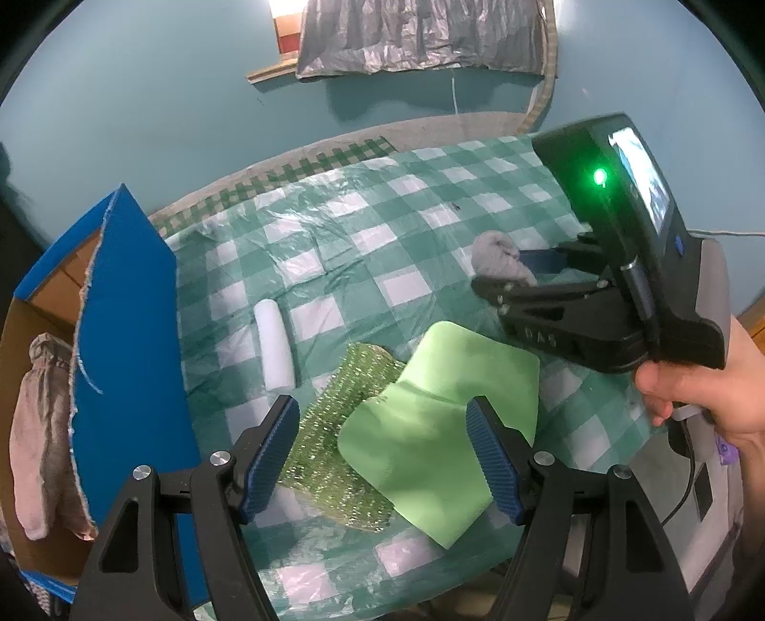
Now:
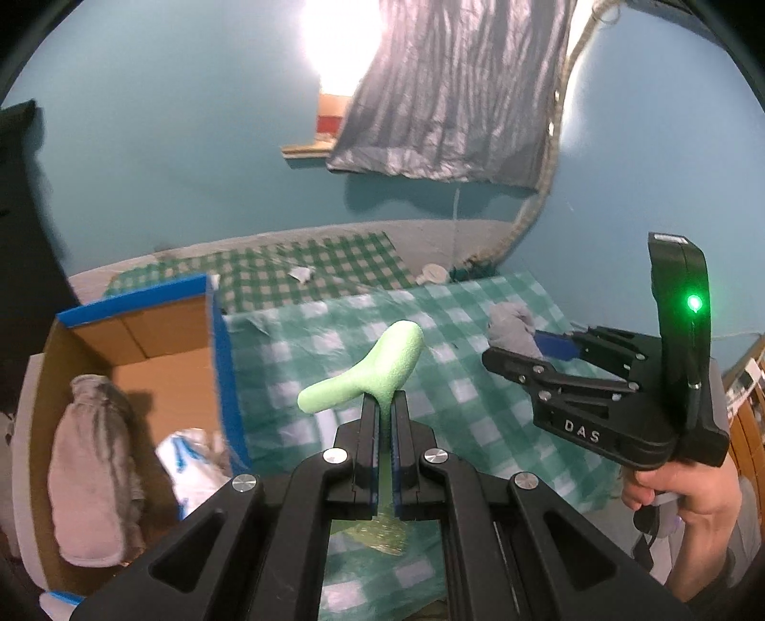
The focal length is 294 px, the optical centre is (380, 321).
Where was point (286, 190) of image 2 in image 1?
[263, 115]
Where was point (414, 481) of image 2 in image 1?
on the gripper
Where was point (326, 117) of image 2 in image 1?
[288, 36]
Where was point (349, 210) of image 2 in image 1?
[338, 120]
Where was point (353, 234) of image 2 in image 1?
[348, 144]
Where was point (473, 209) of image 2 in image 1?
[477, 101]
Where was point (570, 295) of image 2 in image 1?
hidden
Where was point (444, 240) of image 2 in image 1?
[452, 138]
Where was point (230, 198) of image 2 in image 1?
[207, 140]
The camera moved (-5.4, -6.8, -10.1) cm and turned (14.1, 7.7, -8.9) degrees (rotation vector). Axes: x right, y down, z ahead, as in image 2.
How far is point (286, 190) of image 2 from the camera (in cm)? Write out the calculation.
Match in image 1: (263, 115)
Lens distortion: too large to triangulate
Depth by eye ≈ 87.9 cm
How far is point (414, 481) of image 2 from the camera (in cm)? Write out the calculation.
Match in image 1: it moves with the camera, so can't triangulate
Depth by eye ≈ 7.3 cm
